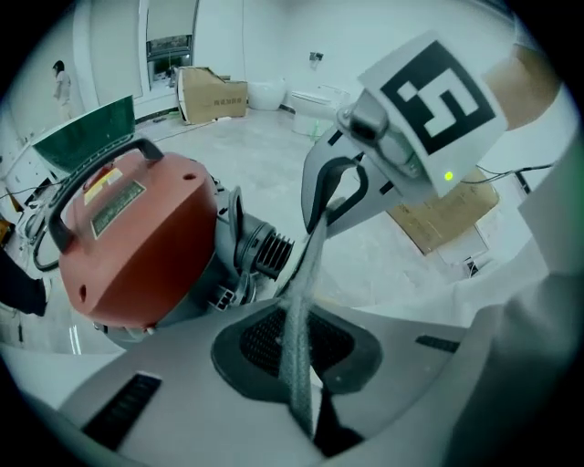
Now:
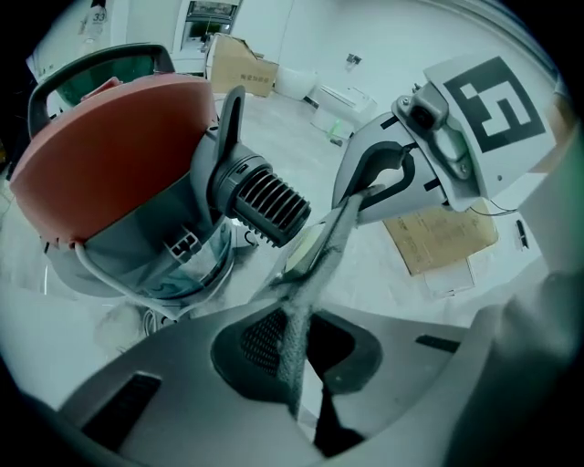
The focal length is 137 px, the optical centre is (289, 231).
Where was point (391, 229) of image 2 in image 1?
[394, 215]
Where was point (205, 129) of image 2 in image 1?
[216, 214]
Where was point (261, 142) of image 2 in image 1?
[251, 164]
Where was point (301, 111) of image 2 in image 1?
[280, 121]
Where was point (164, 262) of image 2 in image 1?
[212, 313]
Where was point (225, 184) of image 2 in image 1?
[247, 257]
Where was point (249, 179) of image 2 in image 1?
[262, 248]
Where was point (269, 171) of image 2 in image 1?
[274, 233]
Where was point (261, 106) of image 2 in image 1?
[241, 126]
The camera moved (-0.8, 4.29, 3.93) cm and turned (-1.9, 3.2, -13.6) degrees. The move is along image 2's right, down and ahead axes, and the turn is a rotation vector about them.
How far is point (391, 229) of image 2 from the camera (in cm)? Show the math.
Same point in image 1: (394, 215)
Lens distortion: too large to triangulate
Depth by eye ≈ 85.1 cm
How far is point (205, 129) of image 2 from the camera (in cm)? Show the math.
Same point in image 1: (216, 214)
Lens distortion: too large to triangulate
Depth by eye ≈ 8.9 cm
